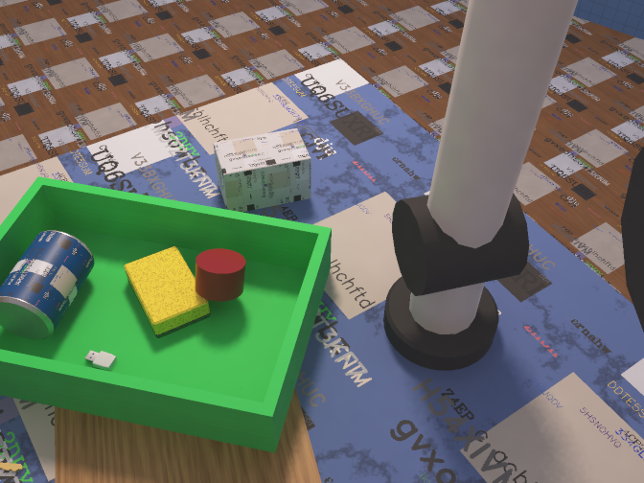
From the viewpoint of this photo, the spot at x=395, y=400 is 77 centimeters away.
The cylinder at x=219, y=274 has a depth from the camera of 80 centimeters.
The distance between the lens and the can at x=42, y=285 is 79 centimeters.
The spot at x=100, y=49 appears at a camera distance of 261 centimeters.
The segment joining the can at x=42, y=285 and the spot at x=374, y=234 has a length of 41 centimeters.
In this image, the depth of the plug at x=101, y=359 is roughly 79 centimeters.
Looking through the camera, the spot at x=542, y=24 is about 49 centimeters away.
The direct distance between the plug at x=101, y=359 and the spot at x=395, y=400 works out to 33 centimeters.
